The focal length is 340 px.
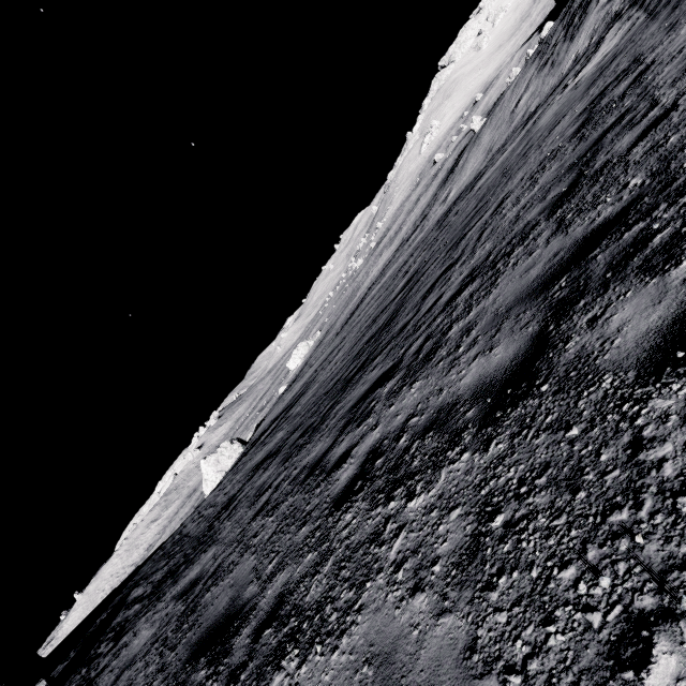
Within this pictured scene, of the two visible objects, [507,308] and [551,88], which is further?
[551,88]

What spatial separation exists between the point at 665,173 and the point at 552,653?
12.7ft

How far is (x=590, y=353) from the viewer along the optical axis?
2.19m

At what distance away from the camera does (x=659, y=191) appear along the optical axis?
2930mm

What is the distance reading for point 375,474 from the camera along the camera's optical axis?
3.59 metres

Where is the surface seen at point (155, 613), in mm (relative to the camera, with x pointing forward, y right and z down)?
(7945, -4333, 6269)

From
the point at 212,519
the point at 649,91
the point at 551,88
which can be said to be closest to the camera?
the point at 649,91

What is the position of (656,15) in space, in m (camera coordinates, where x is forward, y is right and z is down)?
(9.52, 8.71, -9.09)

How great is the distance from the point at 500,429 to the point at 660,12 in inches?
552

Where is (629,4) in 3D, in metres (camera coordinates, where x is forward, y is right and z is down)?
(15.52, 12.97, -15.30)

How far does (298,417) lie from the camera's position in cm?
1371

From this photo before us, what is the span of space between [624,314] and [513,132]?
25.0 m

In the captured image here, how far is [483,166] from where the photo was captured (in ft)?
77.4

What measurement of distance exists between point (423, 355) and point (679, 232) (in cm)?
324

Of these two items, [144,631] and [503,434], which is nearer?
[503,434]

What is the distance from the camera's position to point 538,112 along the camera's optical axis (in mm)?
17391

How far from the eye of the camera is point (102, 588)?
77625 mm

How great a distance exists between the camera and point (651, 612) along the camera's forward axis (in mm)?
1081

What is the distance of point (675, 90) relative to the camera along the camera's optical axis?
4.43 meters

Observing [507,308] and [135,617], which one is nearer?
[507,308]

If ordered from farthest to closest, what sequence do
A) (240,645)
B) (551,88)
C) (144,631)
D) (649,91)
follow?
1. (551,88)
2. (144,631)
3. (649,91)
4. (240,645)

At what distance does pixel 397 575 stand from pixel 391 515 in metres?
0.58

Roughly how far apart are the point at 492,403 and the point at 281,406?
2972 centimetres
